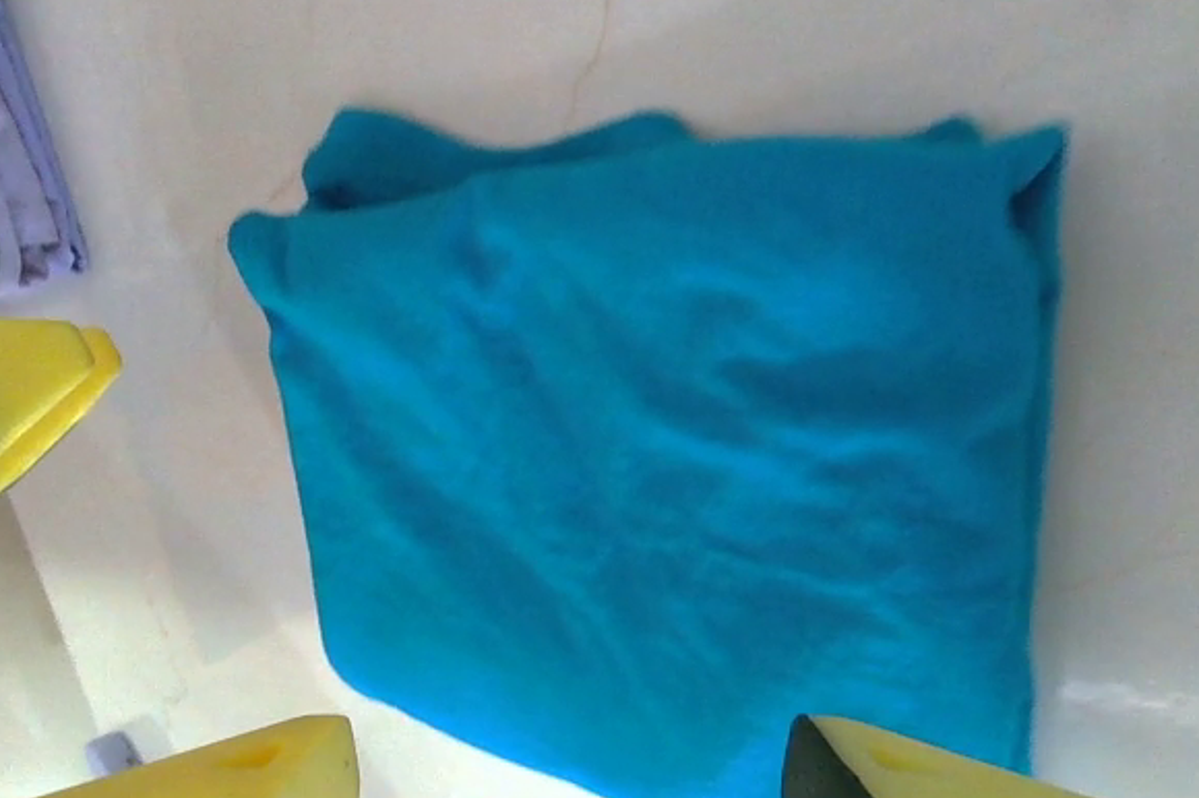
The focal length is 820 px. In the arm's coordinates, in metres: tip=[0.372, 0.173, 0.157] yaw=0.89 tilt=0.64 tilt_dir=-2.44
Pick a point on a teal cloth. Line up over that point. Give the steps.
Teal cloth: at (664, 414)
Spot straight below the gripper: (847, 500)
Offset right in the image: about -0.043 m
Offset up in the image: about 0.010 m
Image right, in the arm's axes = (cos(yaw), sin(yaw)) = (cos(0.89), sin(0.89)) = (0.629, 0.777)
Image up, in the arm's axes = (-sin(yaw), cos(yaw)) = (-0.777, 0.629)
Move = offset right * image right + offset up * image up = -0.043 * (0.629, 0.777) + 0.010 * (-0.777, 0.629) = (-0.035, -0.027) m
Target = tip + move = (0.372, 0.173) + (-0.035, -0.027) = (0.337, 0.146) m
Distance to move = sqrt((-0.035)^2 + (-0.027)^2) = 0.044 m
Lined up to begin with (within 0.02 m)? 0.044 >= 0.02, so no
